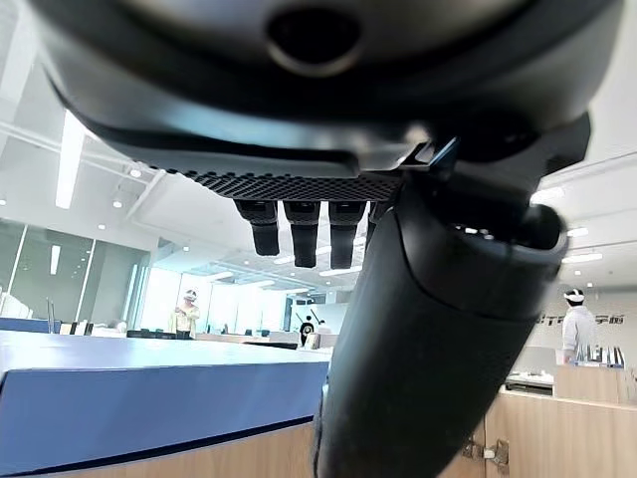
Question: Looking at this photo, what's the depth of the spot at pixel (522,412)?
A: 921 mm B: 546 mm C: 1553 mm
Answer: B: 546 mm

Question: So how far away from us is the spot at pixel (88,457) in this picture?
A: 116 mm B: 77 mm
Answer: A: 116 mm

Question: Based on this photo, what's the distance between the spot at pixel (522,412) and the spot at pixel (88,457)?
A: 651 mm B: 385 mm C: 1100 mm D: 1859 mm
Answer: A: 651 mm

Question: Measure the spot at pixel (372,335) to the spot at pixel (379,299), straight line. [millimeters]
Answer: 8 mm

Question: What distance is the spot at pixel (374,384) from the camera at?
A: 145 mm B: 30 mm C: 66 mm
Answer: C: 66 mm

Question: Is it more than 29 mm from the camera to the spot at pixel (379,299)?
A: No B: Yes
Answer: B: Yes

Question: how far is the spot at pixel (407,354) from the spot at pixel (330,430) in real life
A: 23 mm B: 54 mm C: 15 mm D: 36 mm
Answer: D: 36 mm

